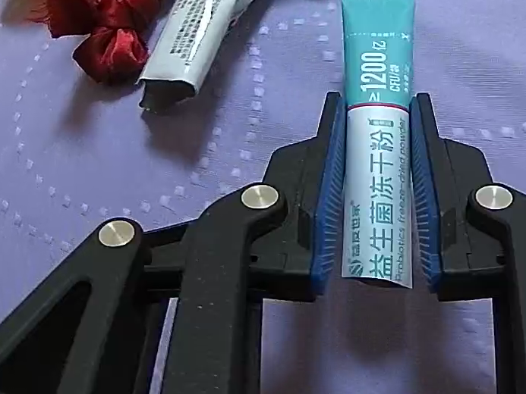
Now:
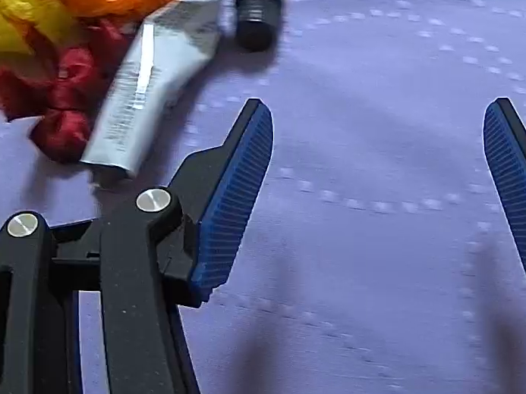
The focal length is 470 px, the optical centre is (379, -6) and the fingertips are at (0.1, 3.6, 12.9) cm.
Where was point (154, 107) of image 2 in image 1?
[220, 24]
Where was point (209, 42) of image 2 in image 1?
out of view
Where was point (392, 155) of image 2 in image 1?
[469, 83]
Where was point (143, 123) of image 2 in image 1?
[208, 39]
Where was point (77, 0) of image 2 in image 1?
out of view
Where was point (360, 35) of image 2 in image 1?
out of view
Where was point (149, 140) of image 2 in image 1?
[211, 58]
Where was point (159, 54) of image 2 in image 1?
out of view
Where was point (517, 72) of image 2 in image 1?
out of view
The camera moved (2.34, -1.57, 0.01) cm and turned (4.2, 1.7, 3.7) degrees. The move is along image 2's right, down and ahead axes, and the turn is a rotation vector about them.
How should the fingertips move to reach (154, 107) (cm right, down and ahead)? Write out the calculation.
Match in image 1: (220, 24)
Lens distortion: too large to triangulate
Estimated depth ≈ 14.8 cm
Right of the camera ≈ -7.9 cm
Down from the camera ≈ 4.0 cm
Offset = (right, down, depth) - fingertips = (-7.9, 4.0, 14.8) - (0.1, 3.6, 12.9) = (-8.0, 0.4, 1.9) cm
Between the fingers? no
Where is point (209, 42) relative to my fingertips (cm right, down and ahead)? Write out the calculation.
Match in image 1: out of view, so can't triangulate
Estimated depth ≈ 18.4 cm
Right of the camera ≈ -7.1 cm
Down from the camera ≈ 2.0 cm
Offset = (right, down, depth) - fingertips = (-7.1, 2.0, 18.4) - (0.1, 3.6, 12.9) = (-7.2, -1.6, 5.5) cm
Between the fingers? no
